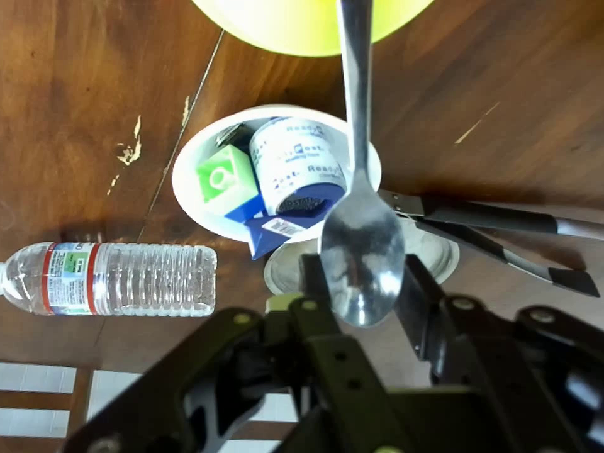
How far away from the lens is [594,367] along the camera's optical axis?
107 millimetres

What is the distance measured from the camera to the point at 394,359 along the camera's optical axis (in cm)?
75.5

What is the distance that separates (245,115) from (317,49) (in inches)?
2.61

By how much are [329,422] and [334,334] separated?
0.092 ft

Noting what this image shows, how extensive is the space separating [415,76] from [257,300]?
0.32 meters

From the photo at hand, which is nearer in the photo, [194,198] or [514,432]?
[514,432]

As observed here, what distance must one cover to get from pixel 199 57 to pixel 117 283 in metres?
0.20

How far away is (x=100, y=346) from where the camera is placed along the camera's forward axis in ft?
2.05

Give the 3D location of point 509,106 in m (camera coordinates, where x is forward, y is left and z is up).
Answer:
(0.314, -0.137, 0.080)

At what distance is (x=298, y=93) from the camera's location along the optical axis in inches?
11.39

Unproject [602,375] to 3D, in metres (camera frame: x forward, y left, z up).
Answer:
(0.106, -0.067, -0.033)

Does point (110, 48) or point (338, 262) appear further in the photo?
point (110, 48)

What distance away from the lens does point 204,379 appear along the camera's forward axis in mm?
95

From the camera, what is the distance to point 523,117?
324 mm

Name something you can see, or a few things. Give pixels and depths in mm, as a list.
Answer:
- tape roll (299, 160): 268 mm
- spoon (363, 233): 161 mm
- white bowl (185, 175): 293 mm

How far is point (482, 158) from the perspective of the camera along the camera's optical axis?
35.4cm

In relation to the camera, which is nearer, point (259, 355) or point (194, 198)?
point (259, 355)

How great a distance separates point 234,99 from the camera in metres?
0.29
